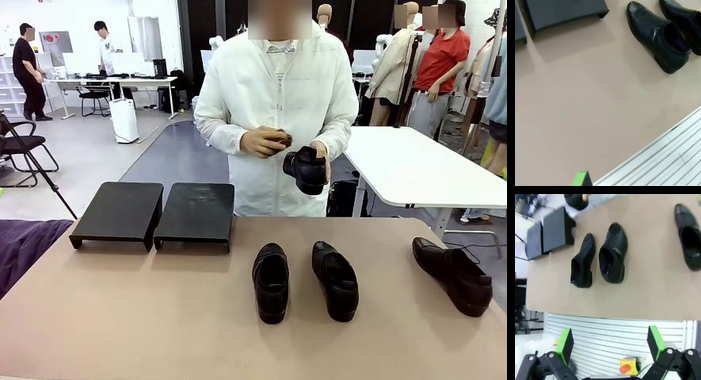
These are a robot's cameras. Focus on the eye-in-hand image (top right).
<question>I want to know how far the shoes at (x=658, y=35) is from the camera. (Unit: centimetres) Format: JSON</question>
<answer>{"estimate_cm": 60.4}</answer>
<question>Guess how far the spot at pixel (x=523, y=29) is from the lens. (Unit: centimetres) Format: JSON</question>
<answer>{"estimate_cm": 50.3}</answer>
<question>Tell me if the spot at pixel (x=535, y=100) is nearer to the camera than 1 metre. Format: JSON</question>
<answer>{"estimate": true}</answer>
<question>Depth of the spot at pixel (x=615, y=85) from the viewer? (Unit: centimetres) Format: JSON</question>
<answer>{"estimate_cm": 59.0}</answer>
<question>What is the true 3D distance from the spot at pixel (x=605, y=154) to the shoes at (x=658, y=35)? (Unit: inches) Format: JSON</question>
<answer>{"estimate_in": 13.7}</answer>
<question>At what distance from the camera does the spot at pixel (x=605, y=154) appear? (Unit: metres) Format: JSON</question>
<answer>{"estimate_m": 0.511}</answer>
